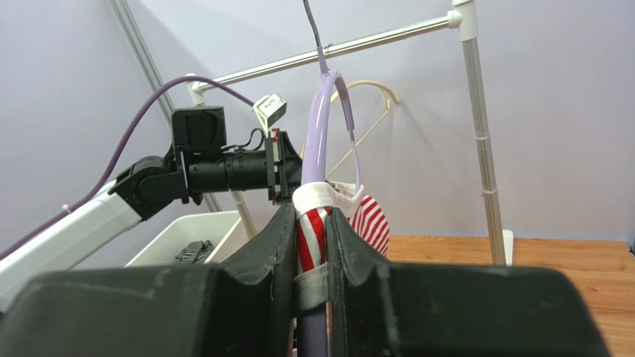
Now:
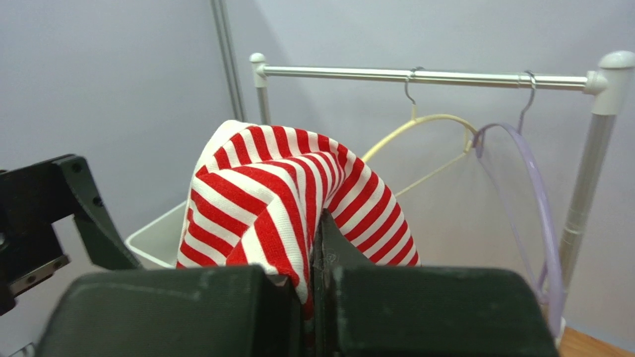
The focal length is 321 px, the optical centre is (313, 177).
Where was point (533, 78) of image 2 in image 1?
[413, 27]
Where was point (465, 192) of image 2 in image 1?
[397, 146]
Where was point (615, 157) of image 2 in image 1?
[495, 83]
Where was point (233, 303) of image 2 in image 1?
on the gripper
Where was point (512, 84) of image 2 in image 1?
[400, 36]
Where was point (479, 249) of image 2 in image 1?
[423, 193]
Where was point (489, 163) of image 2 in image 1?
[409, 116]
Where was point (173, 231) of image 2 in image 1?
hidden
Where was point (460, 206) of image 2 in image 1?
[398, 160]
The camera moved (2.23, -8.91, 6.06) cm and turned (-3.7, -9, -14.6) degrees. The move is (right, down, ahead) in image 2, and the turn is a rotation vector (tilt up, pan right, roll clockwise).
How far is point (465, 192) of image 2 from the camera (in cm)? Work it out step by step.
Match in image 1: (397, 146)
Lens distortion: small
Corrected for the turn = (397, 146) rotated by (3.7, 9, 14.6) degrees = (462, 153)
Parallax in y = 153 - 192 = -39 px
Pixels from centre = 153 - 177 = -24 px
Depth = (focal length × move down - pixels from centre × move ahead) / parallax = (321 × (-8.91) - (-24) × 6.06) / (-39) = (-2860.11 - (-145.44)) / (-39) = -2714.67 / (-39) = 69.6 cm
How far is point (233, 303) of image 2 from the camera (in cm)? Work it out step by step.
Match in image 1: it moves with the camera, so can't triangulate
Depth by eye ≈ 3.3 cm
